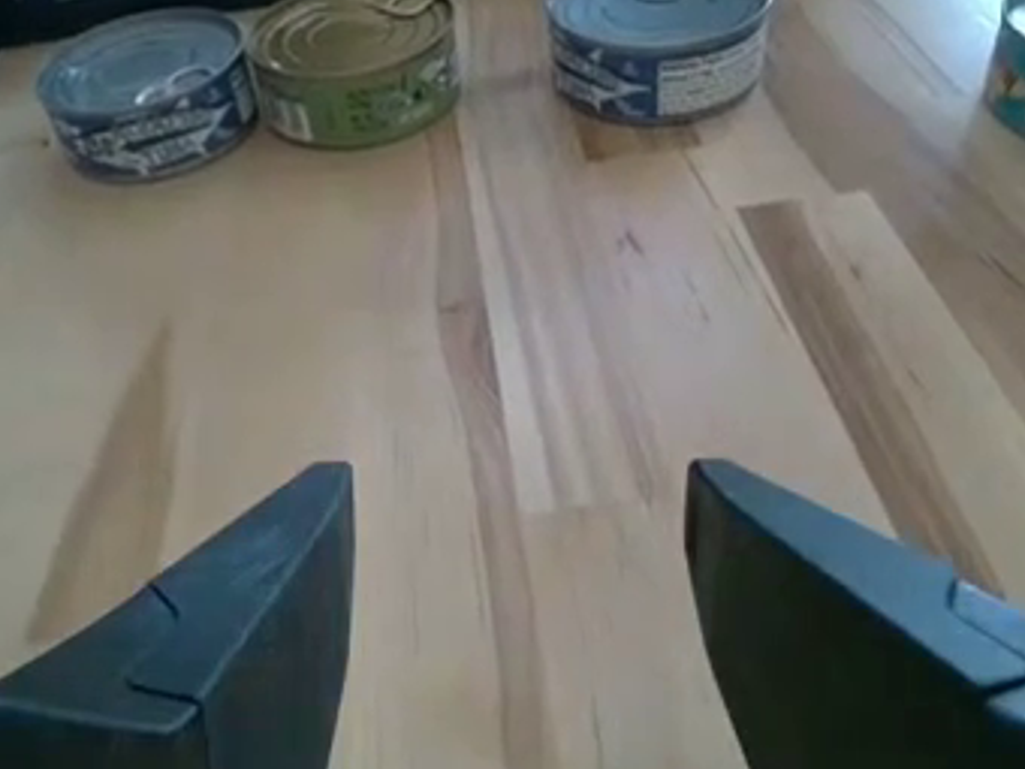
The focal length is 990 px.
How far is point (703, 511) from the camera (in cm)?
10.0
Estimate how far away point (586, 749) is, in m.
0.204
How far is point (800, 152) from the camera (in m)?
0.350
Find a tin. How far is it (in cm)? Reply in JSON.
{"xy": [351, 46], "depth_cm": 38.5}
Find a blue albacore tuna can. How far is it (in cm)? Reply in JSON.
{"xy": [143, 88], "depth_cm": 37.8}
